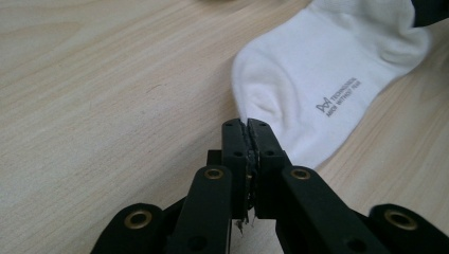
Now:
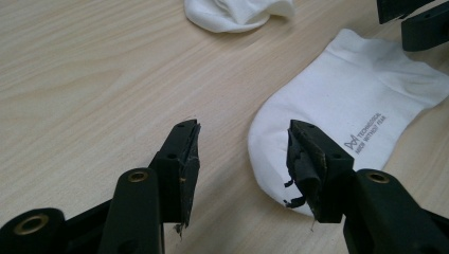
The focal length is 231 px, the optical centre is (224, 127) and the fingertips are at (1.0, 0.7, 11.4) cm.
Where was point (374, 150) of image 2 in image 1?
[345, 114]
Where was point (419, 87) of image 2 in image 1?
[395, 54]
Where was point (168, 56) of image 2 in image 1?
[141, 13]
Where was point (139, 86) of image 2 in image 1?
[101, 44]
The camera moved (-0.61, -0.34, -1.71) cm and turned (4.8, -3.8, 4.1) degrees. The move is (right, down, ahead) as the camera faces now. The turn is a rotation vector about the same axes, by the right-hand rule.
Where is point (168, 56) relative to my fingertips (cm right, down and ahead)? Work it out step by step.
In image 1: (141, 13)
Lens distortion: small, but the point shifts too little to triangulate reliably
Depth by eye ≈ 17.1 cm
Right of the camera = (x − centre x) × depth ÷ focal length = (168 − 224) × 17.1 ÷ 231 = -4.1 cm
Down from the camera = (y − centre y) × depth ÷ focal length = (56 − 127) × 17.1 ÷ 231 = -5.3 cm
From the fingertips = (right, down, depth) − fingertips = (-4.1, -5.3, 17.1) − (1.0, 0.7, 11.4) = (-5.1, -6.0, 5.7) cm
Is that point where the fingertips would close? no
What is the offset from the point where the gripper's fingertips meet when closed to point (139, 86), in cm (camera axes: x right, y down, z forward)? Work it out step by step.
In image 1: (101, 44)
Lens distortion: small
With the camera's turn undone = (101, 44) rotated by (-4.8, 3.8, -4.1) degrees = (118, 75)
Parallax in x = 118 − 139 = -21 px
Pixels from centre = 118 − 224 = -106 px
Depth = (focal length × move right − pixels from centre × move ahead) ÷ parallax = (231 × (-0.61) − (-106) × (-1.71)) ÷ (-21) = (-140.91 − 181.26) ÷ (-21) = -322.17 ÷ (-21) = 15.3 cm
Right of the camera = (x − centre x) × depth ÷ focal length = (139 − 224) × 15.3 ÷ 231 = -5.6 cm
Down from the camera = (y − centre y) × depth ÷ focal length = (86 − 127) × 15.3 ÷ 231 = -2.7 cm
From the fingertips = (right, down, depth) − fingertips = (-5.6, -2.7, 15.3) − (1.0, 0.7, 11.4) = (-6.6, -3.4, 3.9) cm
Is that point where the fingertips would close? no
